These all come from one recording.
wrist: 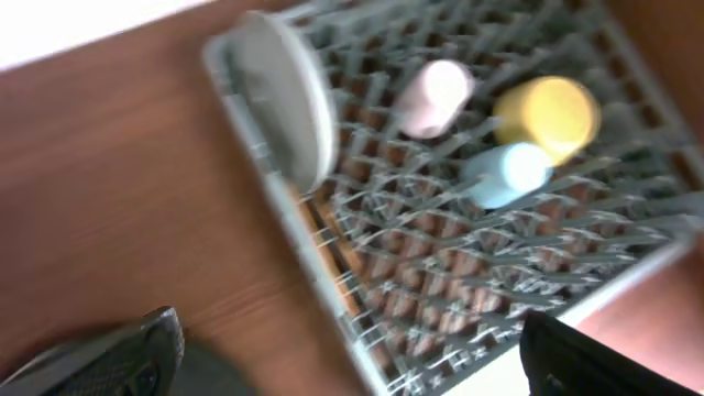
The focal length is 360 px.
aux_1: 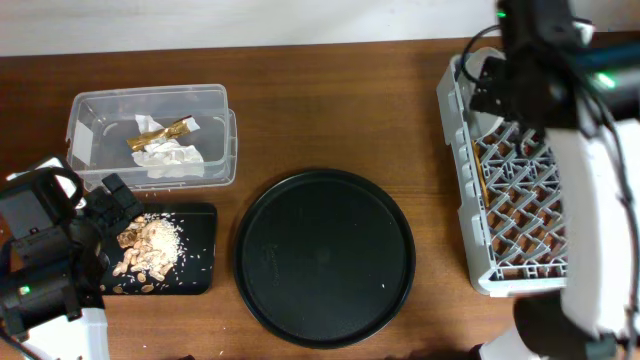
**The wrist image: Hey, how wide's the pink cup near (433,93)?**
Best guess: 7.0 cm.

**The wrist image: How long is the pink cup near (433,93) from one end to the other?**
That's around 10.4 cm.

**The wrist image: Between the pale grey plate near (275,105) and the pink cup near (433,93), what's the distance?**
roughly 17.7 cm

